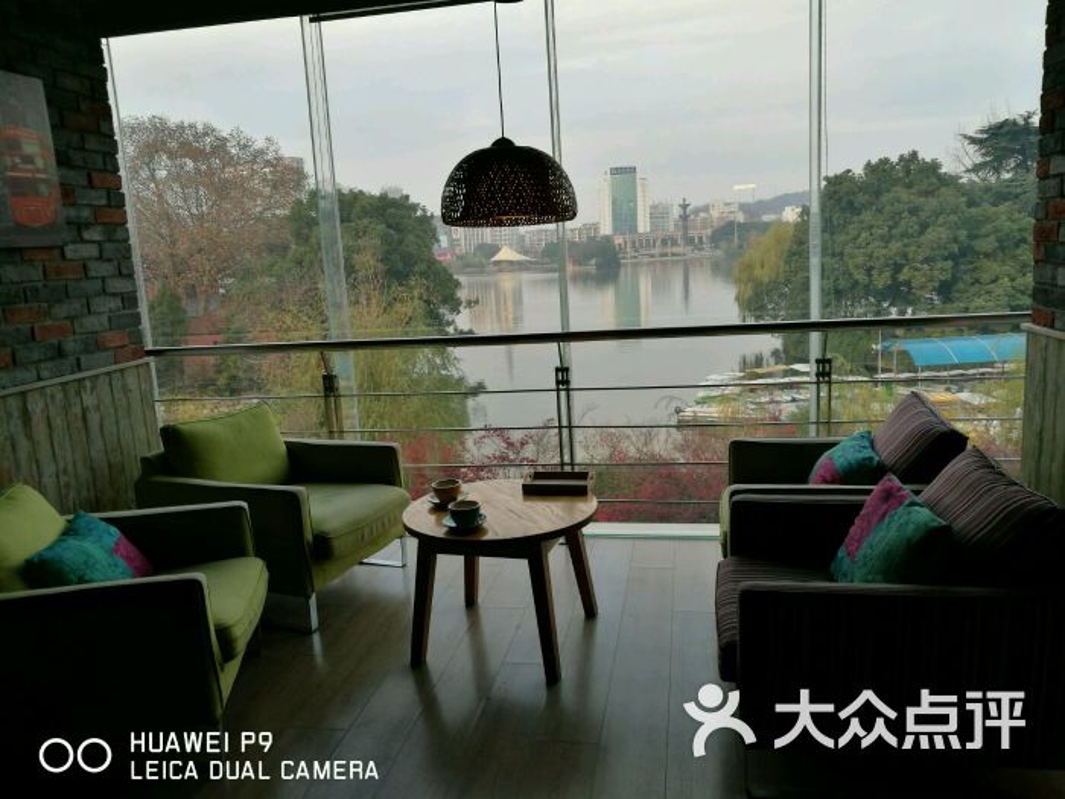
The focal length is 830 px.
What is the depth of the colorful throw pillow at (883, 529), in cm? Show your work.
Endpoints: (834, 556), (946, 556)
Physical span ≈ 31.5 cm
Span in the image = 946 - 834 = 112 px
Depth = focal length * physical span / span in the image = 830 * 31.5 / 112 = 233.4 cm
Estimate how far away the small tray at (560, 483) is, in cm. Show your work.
Endpoints: (522, 483), (590, 483)
Physical span ≈ 27.6 cm
Span in the image = 590 - 522 = 68 px
Depth = focal length * physical span / span in the image = 830 * 27.6 / 68 = 336.9 cm
